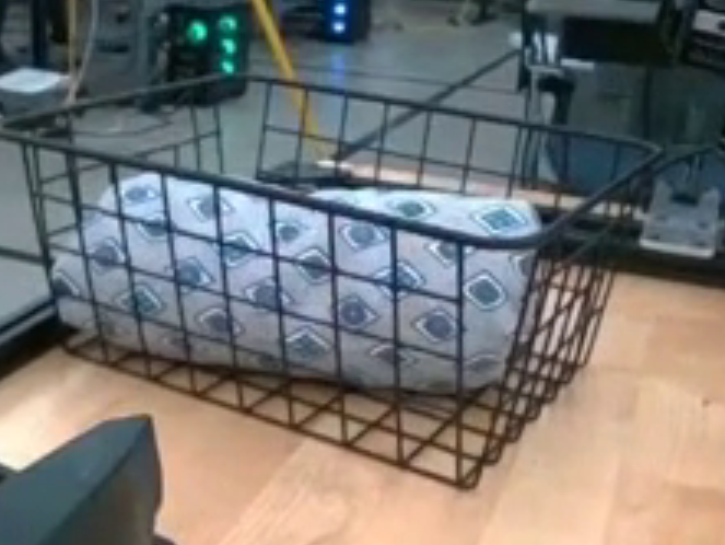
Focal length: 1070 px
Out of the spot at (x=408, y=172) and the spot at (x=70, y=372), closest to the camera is the spot at (x=70, y=372).
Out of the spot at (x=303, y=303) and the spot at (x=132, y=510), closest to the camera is the spot at (x=132, y=510).
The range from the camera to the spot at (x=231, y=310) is 20.4 in.
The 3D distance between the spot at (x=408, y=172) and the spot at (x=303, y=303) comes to 15.9 in.
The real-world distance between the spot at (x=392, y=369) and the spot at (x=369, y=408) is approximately 0.9 in.
